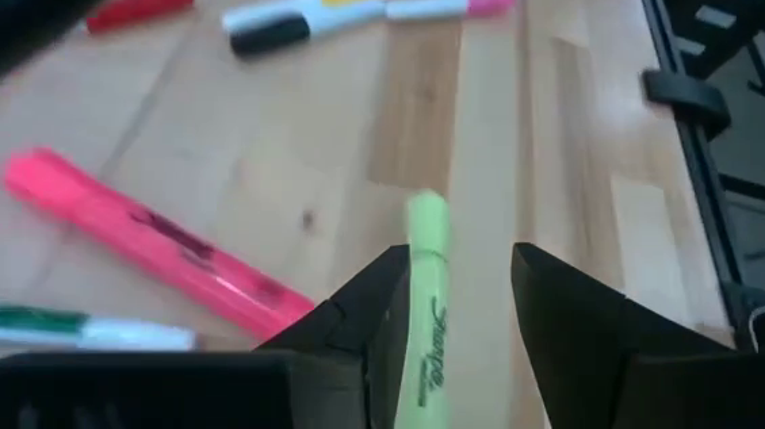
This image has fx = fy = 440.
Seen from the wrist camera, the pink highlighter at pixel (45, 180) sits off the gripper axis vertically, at 1.0 cm up.
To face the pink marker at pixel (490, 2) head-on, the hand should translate 2.9 cm to the right and 7.2 cm up.
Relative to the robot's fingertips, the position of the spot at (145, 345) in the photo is lower.
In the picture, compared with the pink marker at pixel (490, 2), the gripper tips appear lower.
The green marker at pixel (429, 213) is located 6.3 cm from the end effector's fingertips.
